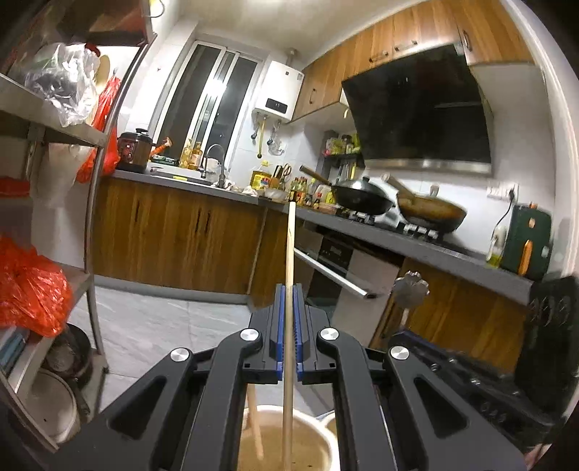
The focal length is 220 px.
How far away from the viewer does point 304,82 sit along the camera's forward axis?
1.678 meters

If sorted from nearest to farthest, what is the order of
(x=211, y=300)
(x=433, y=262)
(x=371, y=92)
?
(x=433, y=262), (x=371, y=92), (x=211, y=300)

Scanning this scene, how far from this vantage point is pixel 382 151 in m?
1.207

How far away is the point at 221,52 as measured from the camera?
1.571 m

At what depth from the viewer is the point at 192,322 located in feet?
3.885

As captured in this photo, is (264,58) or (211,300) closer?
(211,300)

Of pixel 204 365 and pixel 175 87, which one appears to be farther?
pixel 175 87

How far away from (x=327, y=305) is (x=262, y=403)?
1.718 ft

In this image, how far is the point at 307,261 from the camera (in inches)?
34.60

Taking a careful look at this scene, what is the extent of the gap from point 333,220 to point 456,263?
0.482 meters

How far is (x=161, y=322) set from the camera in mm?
1071

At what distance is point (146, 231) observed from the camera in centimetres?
116.7

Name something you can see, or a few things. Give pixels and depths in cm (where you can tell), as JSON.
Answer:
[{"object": "wooden chopstick", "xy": [289, 253]}, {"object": "cream ceramic utensil cup", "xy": [318, 431]}, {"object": "black wok", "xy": [362, 197], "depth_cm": 101.7}, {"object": "grey countertop", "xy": [415, 243], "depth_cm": 48.6}]

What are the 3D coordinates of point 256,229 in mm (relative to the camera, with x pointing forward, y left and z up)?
(1472, 200, 51)

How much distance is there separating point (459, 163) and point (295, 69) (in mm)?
1796

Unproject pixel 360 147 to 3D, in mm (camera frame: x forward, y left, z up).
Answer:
(1364, -495, 607)

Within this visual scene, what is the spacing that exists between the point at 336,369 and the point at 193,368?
4.9 cm

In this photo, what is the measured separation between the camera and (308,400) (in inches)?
30.30
